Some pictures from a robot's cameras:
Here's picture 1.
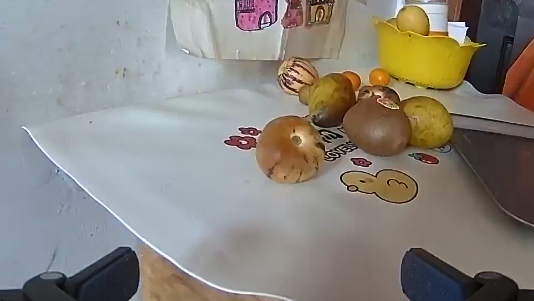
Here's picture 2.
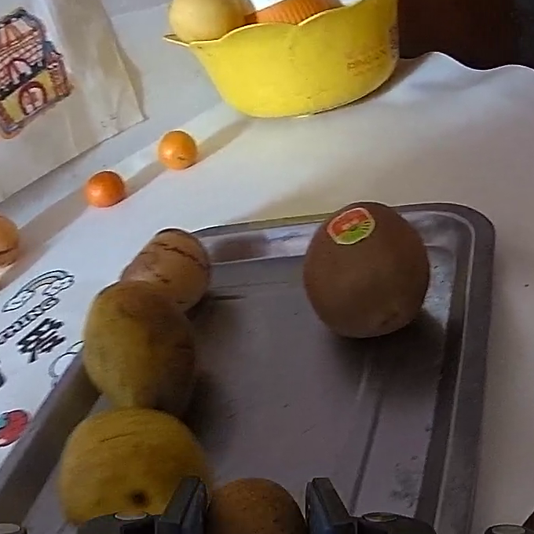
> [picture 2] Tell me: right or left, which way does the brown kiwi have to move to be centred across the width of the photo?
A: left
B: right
A
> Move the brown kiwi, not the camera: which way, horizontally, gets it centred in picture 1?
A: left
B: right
A
